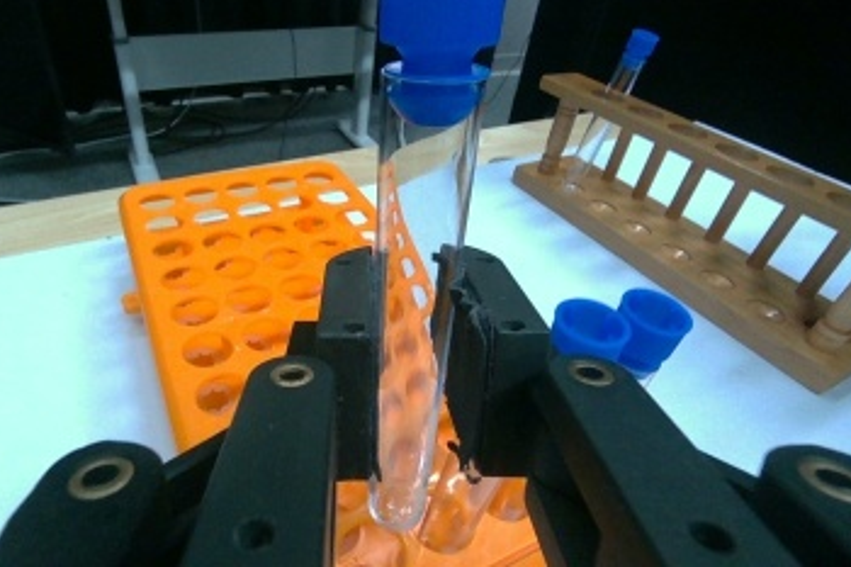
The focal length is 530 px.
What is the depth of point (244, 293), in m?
0.223
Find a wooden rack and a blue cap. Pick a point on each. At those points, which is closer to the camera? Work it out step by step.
Wooden rack: pixel (808, 332), depth ≈ 28.0 cm
Blue cap: pixel (657, 317), depth ≈ 12.5 cm
Compare the depths: 12.5 < 28.0
Closer to the camera: blue cap
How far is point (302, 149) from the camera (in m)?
1.867
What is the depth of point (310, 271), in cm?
23.7
